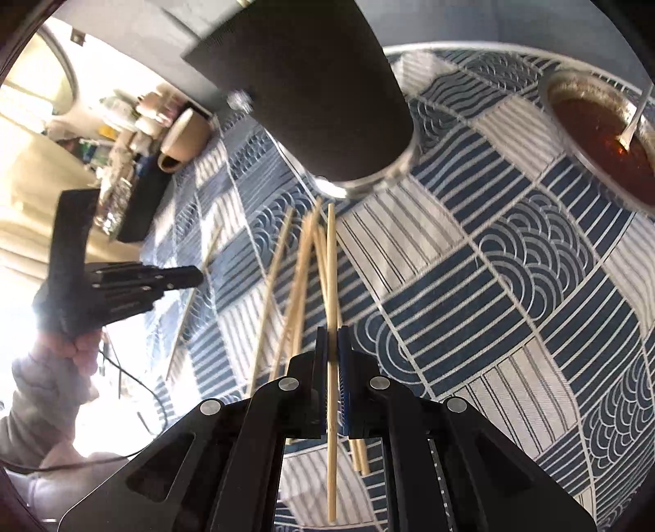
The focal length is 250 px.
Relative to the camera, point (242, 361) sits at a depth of 20.9 cm.
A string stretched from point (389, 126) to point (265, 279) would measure 16.0 cm.
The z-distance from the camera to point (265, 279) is 21.9 cm.
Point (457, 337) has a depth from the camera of 13.1 cm.
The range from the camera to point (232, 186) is 29.2 cm.
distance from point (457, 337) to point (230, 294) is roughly 20.4 cm
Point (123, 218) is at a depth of 38.3 cm.
